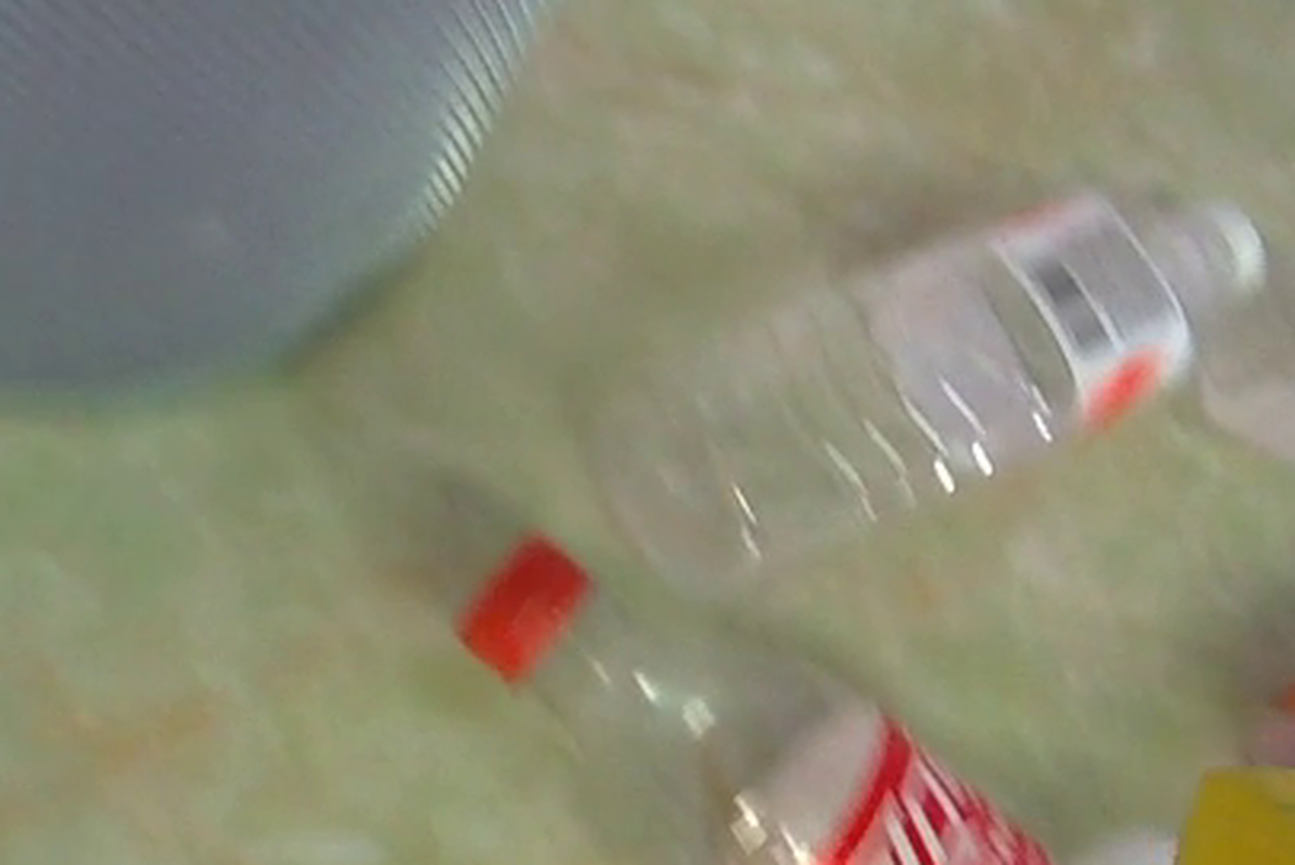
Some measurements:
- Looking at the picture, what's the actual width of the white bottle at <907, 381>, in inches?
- approximately 2.2 in
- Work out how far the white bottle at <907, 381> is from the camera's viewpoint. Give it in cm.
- approximately 29.9 cm
